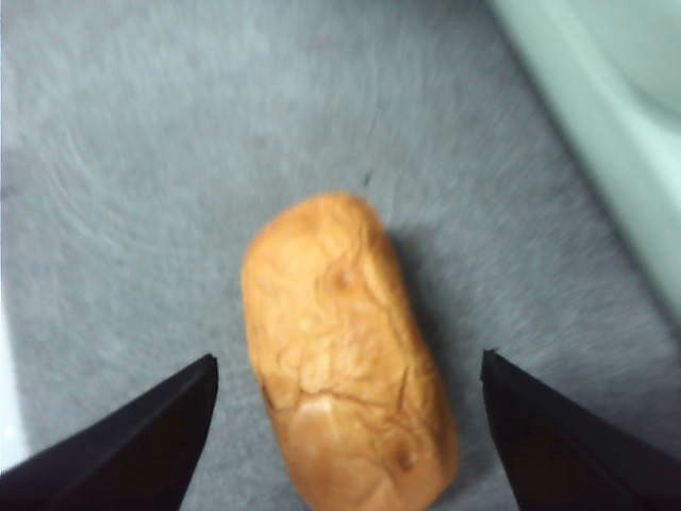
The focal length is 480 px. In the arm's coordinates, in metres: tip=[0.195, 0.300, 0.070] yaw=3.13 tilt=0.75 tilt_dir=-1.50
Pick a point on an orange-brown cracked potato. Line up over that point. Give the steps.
Orange-brown cracked potato: at (351, 382)
Spot straight below the gripper: (352, 369)
Error right in the image ≈ 0.000 m
Error up in the image ≈ -0.004 m
Image right, in the arm's axes = (cos(yaw), sin(yaw)) = (cos(3.13), sin(3.13)) = (-1.000, 0.012)
Image up, in the arm's axes = (-sin(yaw), cos(yaw)) = (-0.012, -1.000)
Move = error right × image right + error up × image up = 0.000 × (-1.000, 0.012) + (-0.004) × (-0.012, -1.000) = (0.000, 0.004) m
Goal = tip + move = (0.195, 0.300) + (0.000, 0.004) = (0.195, 0.304) m
Distance to move = √(0.000² + 0.004²) = 0.004 m
Lined up before moving (within 0.02 m)? 0.004 < 0.02, so yes
